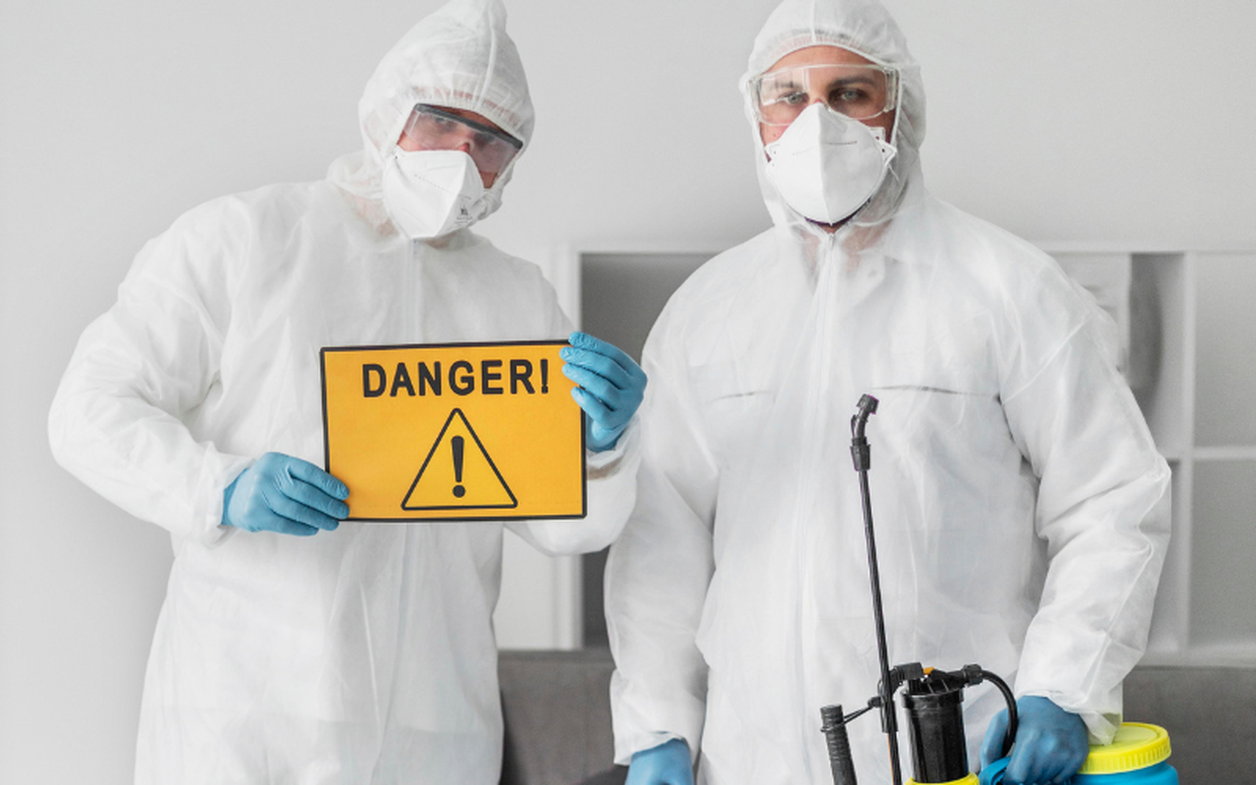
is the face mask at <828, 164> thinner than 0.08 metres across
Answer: no
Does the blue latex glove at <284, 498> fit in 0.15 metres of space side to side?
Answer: yes
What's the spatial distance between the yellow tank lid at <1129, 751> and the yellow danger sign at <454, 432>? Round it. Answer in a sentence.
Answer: It's about 0.8 metres.
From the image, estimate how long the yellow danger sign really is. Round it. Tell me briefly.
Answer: Best guess, 0.3 metres.
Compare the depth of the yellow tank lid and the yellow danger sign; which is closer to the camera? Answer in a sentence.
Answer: The yellow tank lid is nearer.
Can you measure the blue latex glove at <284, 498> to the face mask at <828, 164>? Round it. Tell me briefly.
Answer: Somewhere around 0.7 metres.
